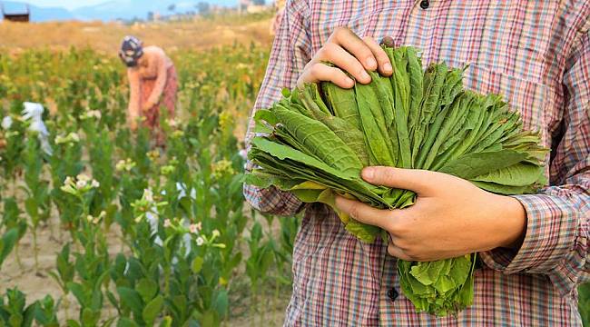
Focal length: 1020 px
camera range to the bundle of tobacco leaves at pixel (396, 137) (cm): 115.0
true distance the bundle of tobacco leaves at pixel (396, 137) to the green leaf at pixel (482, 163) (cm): 10.0
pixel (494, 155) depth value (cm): 112.2
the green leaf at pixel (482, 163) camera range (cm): 113.3
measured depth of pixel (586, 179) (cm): 120.7
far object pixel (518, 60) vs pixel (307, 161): pixel (518, 60)
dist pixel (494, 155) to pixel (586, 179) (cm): 15.5
